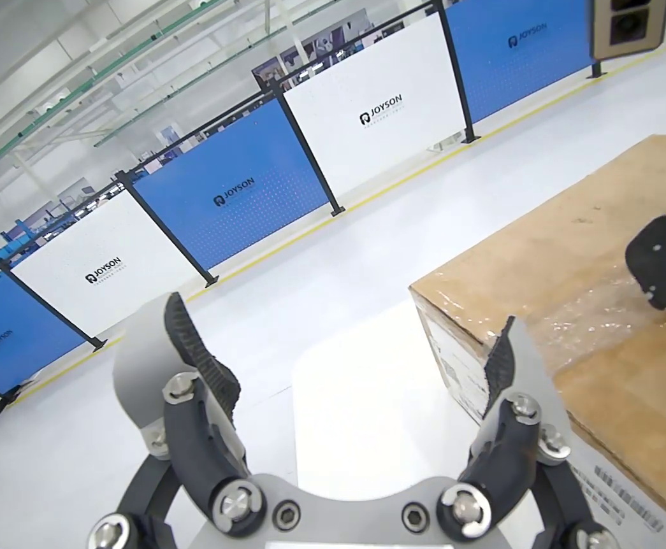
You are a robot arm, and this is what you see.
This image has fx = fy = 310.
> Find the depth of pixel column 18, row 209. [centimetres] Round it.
around 804 cm
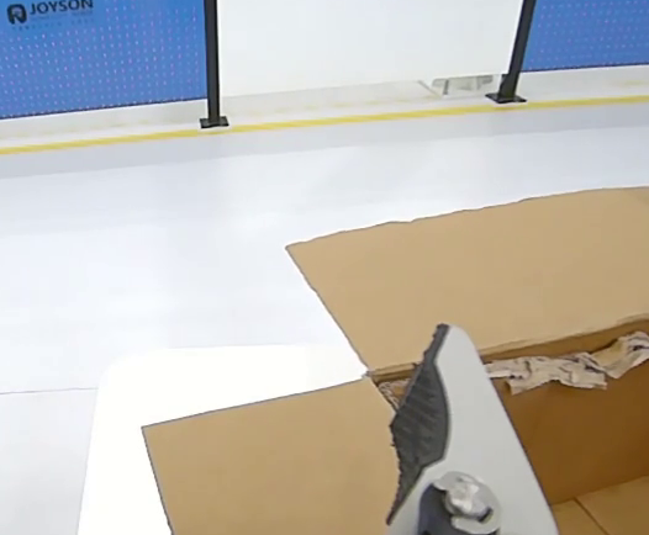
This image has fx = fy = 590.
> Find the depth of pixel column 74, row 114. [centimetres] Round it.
around 294 cm
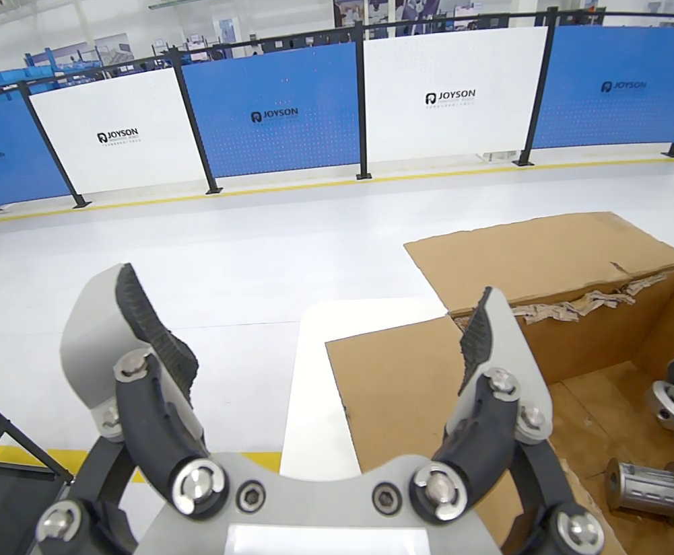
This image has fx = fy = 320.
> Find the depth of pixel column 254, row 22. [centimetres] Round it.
around 769 cm
